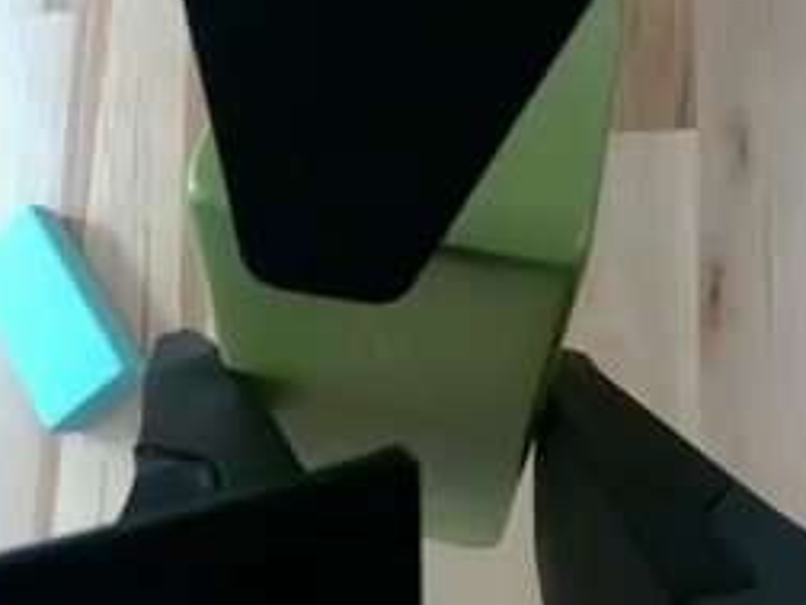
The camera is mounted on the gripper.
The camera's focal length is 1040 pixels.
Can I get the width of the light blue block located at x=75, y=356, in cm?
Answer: 3.3
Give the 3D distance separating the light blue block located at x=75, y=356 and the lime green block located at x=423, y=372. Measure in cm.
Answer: 22.0
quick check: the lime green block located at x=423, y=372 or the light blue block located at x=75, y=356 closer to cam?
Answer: lime green block
